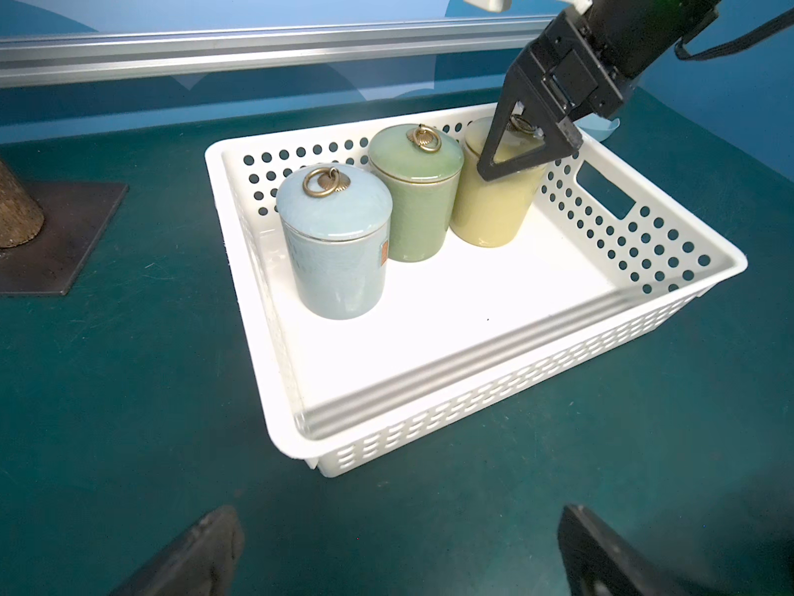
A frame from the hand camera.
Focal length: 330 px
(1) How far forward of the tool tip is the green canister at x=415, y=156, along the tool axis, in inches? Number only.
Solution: 8.4
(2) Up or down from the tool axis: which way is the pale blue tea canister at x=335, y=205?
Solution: up
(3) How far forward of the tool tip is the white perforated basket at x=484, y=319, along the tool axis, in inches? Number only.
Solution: 7.6
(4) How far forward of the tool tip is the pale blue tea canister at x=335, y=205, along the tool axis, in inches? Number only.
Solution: 6.2
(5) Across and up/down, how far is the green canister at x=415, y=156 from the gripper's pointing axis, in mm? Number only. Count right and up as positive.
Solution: (11, 79)
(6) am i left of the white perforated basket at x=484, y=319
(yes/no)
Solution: yes
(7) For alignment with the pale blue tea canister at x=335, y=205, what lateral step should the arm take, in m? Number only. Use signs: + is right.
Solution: -0.042
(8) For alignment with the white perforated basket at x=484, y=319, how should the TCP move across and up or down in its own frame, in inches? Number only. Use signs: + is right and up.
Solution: (2.8, -1.5)
